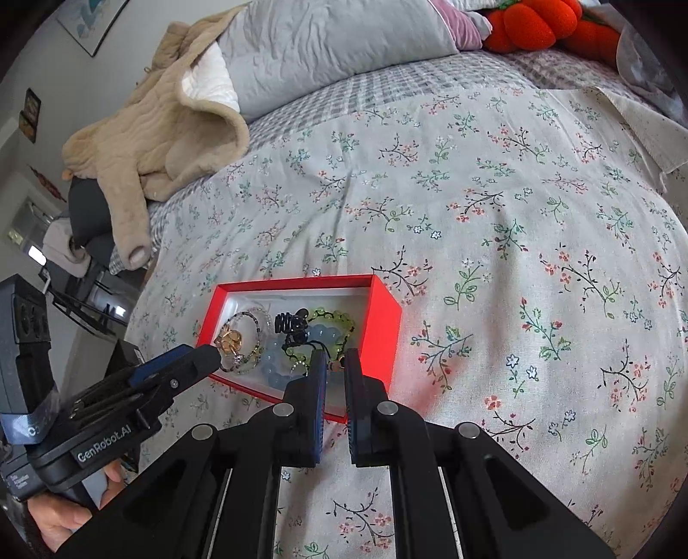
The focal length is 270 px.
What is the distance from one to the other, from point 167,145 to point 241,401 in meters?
0.954

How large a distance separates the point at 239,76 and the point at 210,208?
0.411 m

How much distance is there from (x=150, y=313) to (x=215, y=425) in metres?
0.314

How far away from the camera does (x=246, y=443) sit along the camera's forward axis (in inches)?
2.45

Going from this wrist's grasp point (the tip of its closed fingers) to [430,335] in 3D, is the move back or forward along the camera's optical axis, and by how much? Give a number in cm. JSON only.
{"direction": "forward", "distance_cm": 5.8}

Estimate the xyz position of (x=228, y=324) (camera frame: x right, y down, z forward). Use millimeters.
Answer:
(-108, 35, 247)

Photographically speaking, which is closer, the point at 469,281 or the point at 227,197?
the point at 469,281

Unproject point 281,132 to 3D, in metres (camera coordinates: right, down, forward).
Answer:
(-0.105, -0.300, 0.432)

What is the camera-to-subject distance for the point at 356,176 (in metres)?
0.336

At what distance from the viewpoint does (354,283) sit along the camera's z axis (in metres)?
0.178

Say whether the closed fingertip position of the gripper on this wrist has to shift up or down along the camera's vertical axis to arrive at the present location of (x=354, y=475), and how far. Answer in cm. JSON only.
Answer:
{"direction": "down", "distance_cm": 9.8}

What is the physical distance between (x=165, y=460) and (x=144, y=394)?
7.7 centimetres

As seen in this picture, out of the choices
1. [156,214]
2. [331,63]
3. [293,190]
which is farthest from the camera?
[156,214]

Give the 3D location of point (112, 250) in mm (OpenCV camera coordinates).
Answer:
(-1185, -212, 1014)

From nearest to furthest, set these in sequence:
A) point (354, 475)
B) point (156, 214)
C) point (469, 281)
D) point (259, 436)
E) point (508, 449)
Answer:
1. point (259, 436)
2. point (508, 449)
3. point (354, 475)
4. point (469, 281)
5. point (156, 214)

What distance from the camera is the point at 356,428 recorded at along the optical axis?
72 mm

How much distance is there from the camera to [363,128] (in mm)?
333

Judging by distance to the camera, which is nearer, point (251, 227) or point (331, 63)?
point (251, 227)

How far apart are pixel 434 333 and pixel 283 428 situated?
0.146 m

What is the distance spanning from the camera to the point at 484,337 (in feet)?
0.537

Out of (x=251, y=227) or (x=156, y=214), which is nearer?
(x=251, y=227)

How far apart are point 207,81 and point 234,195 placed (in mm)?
416

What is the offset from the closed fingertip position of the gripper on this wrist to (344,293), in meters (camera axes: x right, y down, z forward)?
(0.004, -0.034, 0.059)

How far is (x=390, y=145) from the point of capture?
0.319m

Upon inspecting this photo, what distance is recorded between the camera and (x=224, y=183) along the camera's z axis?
0.462 m

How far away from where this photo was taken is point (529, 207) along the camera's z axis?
0.185 meters

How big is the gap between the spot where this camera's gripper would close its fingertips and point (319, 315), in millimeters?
66
